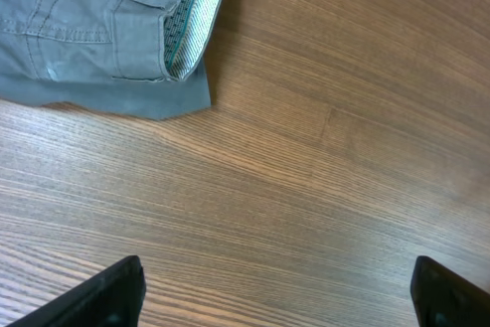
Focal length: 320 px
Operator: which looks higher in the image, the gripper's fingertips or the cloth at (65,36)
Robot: the cloth at (65,36)
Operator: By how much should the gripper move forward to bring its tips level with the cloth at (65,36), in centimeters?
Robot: ~17.6 centimeters
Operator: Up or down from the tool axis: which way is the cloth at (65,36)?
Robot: up
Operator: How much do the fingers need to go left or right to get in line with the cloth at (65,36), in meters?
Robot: 0.156 meters to the left
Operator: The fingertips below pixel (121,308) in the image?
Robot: no
